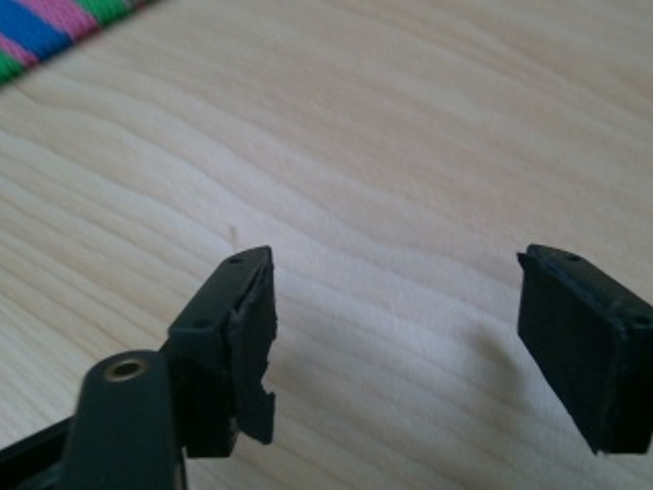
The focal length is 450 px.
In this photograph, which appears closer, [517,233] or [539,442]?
[539,442]

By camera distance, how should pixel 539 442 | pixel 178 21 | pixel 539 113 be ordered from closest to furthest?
pixel 539 442 < pixel 539 113 < pixel 178 21

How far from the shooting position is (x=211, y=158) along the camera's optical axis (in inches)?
5.82

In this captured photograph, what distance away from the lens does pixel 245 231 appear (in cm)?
13.4

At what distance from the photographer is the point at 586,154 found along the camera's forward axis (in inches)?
5.50

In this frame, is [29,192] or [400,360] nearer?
[400,360]

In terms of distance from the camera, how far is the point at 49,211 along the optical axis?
141 mm

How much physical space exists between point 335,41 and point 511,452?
0.153 meters

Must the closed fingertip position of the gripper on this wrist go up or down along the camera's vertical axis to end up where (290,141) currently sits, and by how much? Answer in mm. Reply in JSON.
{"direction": "up", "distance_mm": 41}

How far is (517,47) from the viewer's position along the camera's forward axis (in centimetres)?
16.8

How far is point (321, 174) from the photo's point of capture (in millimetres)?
142

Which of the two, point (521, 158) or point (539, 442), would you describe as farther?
point (521, 158)

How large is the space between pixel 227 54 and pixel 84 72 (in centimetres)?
5.3

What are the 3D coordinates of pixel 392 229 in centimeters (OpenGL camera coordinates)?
(2.0, 0.5, -13.1)

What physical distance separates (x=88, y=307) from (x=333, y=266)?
0.222 ft

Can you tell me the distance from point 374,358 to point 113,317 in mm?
71

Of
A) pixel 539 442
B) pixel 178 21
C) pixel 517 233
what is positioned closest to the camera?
pixel 539 442

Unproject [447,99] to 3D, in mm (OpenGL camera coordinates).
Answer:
(43, 52, -155)

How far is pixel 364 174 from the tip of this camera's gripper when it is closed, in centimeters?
4.2

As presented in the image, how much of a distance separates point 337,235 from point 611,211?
84 mm

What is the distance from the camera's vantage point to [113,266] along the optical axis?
13.1cm

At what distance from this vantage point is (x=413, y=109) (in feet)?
0.504

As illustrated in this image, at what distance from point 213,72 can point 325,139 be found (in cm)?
5.4

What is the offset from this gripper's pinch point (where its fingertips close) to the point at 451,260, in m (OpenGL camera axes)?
(0.019, 0.002, -0.014)

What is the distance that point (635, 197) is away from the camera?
13.1 cm

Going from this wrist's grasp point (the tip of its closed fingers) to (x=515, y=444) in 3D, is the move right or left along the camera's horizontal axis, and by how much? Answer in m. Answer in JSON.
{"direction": "right", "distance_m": 0.027}

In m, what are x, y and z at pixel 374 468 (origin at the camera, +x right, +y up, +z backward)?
(0.011, -0.052, -0.102)
